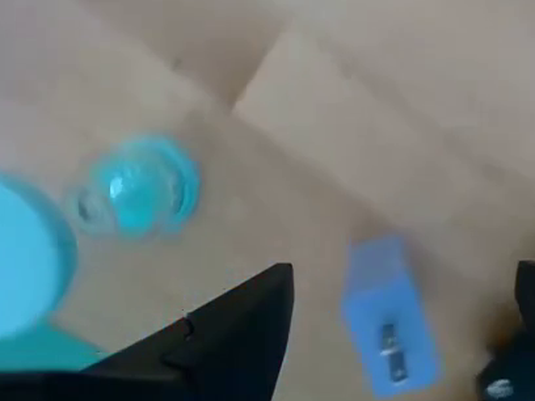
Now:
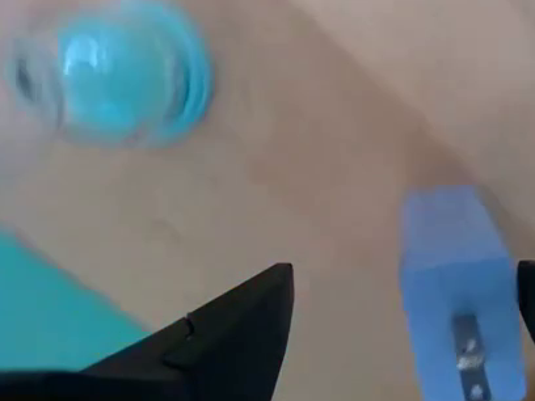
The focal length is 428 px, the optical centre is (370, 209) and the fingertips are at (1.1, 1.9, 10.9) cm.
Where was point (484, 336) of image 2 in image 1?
[398, 334]
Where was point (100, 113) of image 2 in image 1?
[130, 220]
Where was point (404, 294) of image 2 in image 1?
[343, 314]
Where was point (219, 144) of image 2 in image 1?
[208, 228]
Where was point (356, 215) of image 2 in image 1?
[312, 267]
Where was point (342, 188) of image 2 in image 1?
[300, 248]
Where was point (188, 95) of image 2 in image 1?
[183, 198]
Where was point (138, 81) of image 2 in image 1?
[152, 193]
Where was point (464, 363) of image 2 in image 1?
[388, 354]
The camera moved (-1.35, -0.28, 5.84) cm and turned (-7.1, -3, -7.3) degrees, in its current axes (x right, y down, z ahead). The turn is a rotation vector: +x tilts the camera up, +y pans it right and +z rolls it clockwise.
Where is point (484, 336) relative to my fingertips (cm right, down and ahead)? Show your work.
Same point in image 1: (398, 334)
Lens distortion: small
Corrected for the turn = (398, 334) rotated by (7.1, 3, 7.3) degrees = (407, 283)
Parallax in x = 407 - 484 = -77 px
Pixels from centre = 407 - 370 = 37 px
Depth = (focal length * move right - pixels from centre * move ahead) / parallax = (428 * (-1.35) - 37 * 5.84) / (-77) = (-577.8 - 216.08) / (-77) = -793.88 / (-77) = 10.3 cm
Right of the camera = (x - centre x) * depth / focal length = (484 - 370) * 10.3 / 428 = 2.7 cm
Down from the camera = (y - centre y) * depth / focal length = (336 - 209) * 10.3 / 428 = 3.1 cm
From the fingertips = (right, down, depth) - fingertips = (2.7, 3.1, 10.3) - (1.1, 1.9, 10.9) = (1.6, 1.2, -0.6) cm
Between the fingers? yes
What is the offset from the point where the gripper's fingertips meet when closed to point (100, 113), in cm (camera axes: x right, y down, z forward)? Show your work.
Same point in image 1: (130, 220)
Lens distortion: small
Corrected for the turn = (130, 220) rotated by (7.1, 3, 7.3) degrees = (161, 139)
Parallax in x = 161 - 100 = 61 px
Pixels from centre = 161 - 370 = -209 px
Depth = (focal length * move right - pixels from centre * move ahead) / parallax = (428 * (-1.35) - (-209) * 5.84) / 61 = (-577.8 - (-1220.56)) / 61 = 642.76 / 61 = 10.5 cm
Right of the camera = (x - centre x) * depth / focal length = (100 - 370) * 10.5 / 428 = -6.6 cm
Down from the camera = (y - centre y) * depth / focal length = (113 - 209) * 10.5 / 428 = -2.4 cm
From the fingertips = (right, down, depth) - fingertips = (-6.6, -2.4, 10.5) - (1.1, 1.9, 10.9) = (-7.7, -4.3, -0.4) cm
Between the fingers? no
